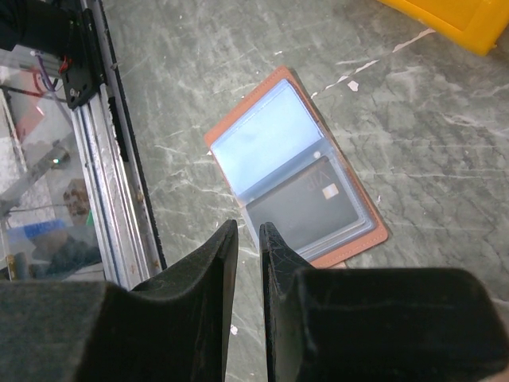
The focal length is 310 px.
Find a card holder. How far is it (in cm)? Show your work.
Pixel: (287, 173)
Edges: (240, 103), (338, 263)
Size in pixels = √((338 − 240)² + (263 − 103)²) = 188 px
True size ≈ 15.9 cm
Depth = focal length × true size ÷ size in pixels = 310 × 15.9 ÷ 188 = 26.2 cm
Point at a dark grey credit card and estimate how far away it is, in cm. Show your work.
Pixel: (310, 207)
Edges: (284, 181), (317, 240)
Size in pixels = √((317 − 284)² + (240 − 181)²) = 68 px
True size ≈ 5.3 cm
Depth = focal length × true size ÷ size in pixels = 310 × 5.3 ÷ 68 = 24.2 cm
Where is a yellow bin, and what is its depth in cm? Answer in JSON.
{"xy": [474, 23], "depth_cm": 15.8}
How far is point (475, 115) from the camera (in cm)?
19.1
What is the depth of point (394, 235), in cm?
21.9
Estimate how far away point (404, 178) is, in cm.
21.5
